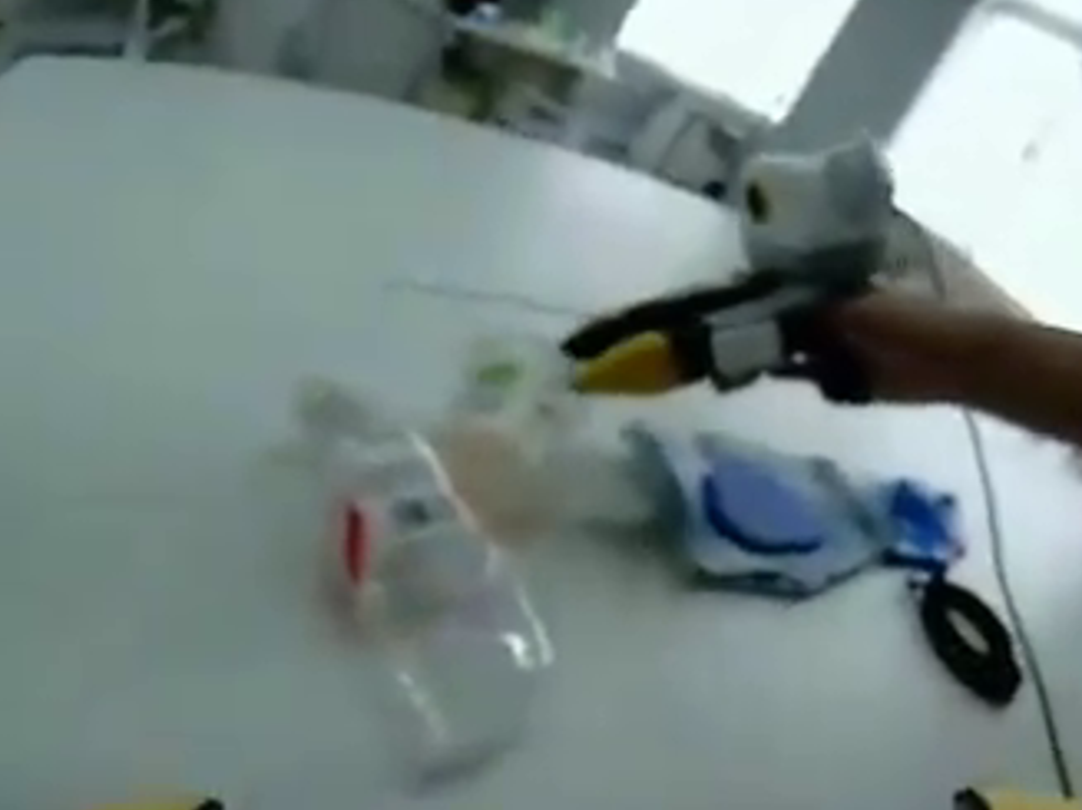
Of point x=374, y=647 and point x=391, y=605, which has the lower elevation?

Point x=374, y=647.

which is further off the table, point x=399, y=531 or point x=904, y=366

Point x=904, y=366.

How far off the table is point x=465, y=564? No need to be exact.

0.05 m.

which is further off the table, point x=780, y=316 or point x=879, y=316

Point x=879, y=316.

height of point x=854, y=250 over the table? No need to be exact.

0.19 m.

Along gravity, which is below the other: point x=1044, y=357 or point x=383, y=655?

Point x=383, y=655.

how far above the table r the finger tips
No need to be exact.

0.12 m.

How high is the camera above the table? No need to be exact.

0.23 m.

